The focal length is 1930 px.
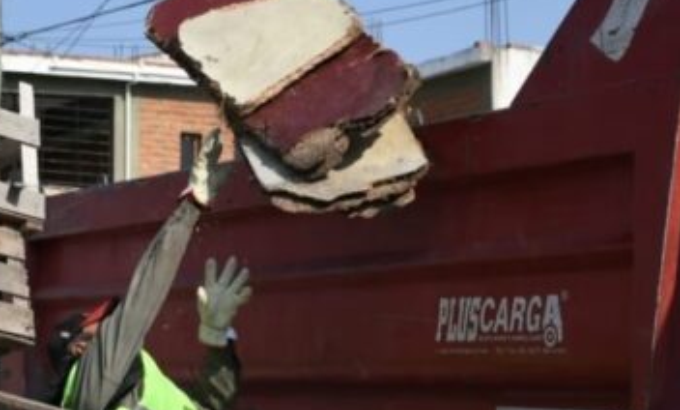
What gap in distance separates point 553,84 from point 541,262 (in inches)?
19.2

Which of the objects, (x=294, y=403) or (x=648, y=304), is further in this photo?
(x=294, y=403)

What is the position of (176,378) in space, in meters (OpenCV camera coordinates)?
(-0.59, 0.62, 6.94)

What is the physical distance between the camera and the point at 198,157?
5.94 meters

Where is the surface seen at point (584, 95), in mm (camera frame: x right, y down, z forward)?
(610, -272, 4873)

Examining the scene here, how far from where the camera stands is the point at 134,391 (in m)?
5.69

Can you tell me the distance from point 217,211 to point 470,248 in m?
1.45

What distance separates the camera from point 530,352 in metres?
5.05

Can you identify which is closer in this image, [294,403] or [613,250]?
[613,250]

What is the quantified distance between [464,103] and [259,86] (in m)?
15.1

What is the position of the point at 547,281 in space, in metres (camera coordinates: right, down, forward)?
(0.54, 0.20, 5.00)

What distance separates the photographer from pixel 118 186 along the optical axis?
283 inches

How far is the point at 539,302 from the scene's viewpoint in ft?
16.5

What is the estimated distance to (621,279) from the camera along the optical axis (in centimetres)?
469

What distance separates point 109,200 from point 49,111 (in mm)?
19420

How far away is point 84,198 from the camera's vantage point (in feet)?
24.8

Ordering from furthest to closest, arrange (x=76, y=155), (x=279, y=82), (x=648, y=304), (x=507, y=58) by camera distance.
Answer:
1. (x=76, y=155)
2. (x=507, y=58)
3. (x=279, y=82)
4. (x=648, y=304)

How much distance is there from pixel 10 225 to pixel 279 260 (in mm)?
1895

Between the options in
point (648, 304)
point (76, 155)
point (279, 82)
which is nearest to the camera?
point (648, 304)

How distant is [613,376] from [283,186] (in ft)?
3.87

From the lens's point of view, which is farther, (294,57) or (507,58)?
(507,58)

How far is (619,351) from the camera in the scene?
468 centimetres

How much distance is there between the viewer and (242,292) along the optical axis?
6.18 m
